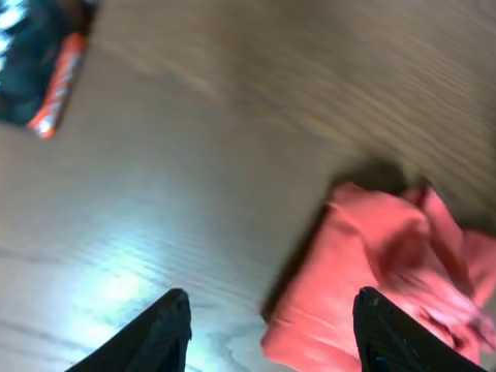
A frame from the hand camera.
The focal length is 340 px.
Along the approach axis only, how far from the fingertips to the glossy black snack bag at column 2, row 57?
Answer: Approximately 0.169 m.
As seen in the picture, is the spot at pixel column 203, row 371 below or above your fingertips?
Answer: In the picture, the spot at pixel column 203, row 371 is below the fingertips.
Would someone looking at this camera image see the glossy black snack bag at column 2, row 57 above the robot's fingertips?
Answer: Yes.
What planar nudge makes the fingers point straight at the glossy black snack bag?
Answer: Move the gripper 0.183 m to the left and 0.052 m up.
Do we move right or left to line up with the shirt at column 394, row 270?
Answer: Right for the shirt.
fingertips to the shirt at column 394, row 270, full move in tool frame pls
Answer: Using the gripper's own axes, the move from the fingertips to the shirt at column 394, row 270 is 0.097 m to the right, 0.106 m down and 0.141 m forward.
